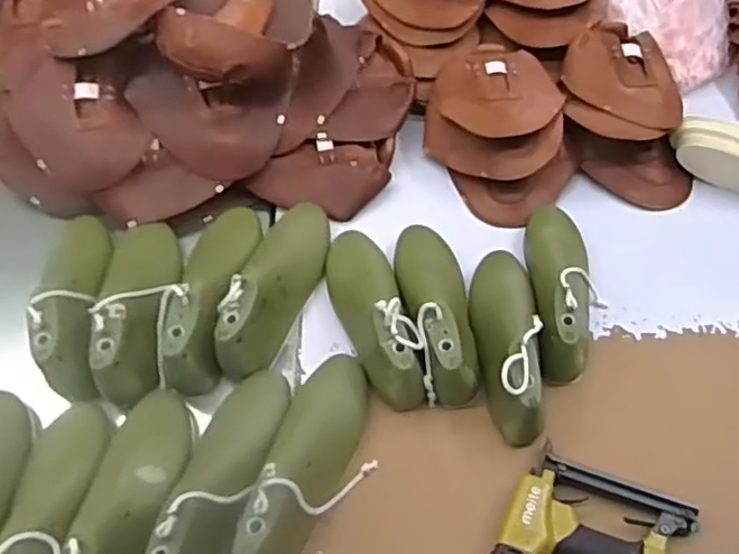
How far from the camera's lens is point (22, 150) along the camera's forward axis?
1011 millimetres

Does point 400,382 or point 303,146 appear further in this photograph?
point 303,146

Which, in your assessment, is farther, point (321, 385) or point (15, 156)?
point (15, 156)

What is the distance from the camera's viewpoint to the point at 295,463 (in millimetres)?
771

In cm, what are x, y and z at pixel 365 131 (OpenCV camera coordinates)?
(0.0, -20.4, 99.5)

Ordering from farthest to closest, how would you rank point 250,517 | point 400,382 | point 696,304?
point 696,304, point 400,382, point 250,517

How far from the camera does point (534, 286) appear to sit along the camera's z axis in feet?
2.757

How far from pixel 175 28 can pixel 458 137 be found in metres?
0.380

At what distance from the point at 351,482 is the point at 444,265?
292 mm

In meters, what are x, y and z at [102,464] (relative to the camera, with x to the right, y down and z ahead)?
(-0.271, 0.198, 0.780)

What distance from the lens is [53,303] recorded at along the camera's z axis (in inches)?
33.40

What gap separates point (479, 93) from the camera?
97.8cm

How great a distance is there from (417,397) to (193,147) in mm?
457

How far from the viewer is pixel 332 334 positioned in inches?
34.84

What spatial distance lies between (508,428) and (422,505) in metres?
0.128

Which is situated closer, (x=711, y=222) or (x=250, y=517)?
(x=250, y=517)

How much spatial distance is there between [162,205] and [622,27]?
72.0cm

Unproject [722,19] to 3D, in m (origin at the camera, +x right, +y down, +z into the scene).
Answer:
(0.584, -0.429, 1.064)

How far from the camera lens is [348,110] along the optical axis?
992 millimetres

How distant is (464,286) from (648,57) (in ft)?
1.506

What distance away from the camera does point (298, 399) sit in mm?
818

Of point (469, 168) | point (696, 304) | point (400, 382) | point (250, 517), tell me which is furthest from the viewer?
point (469, 168)

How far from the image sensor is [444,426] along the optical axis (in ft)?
2.630
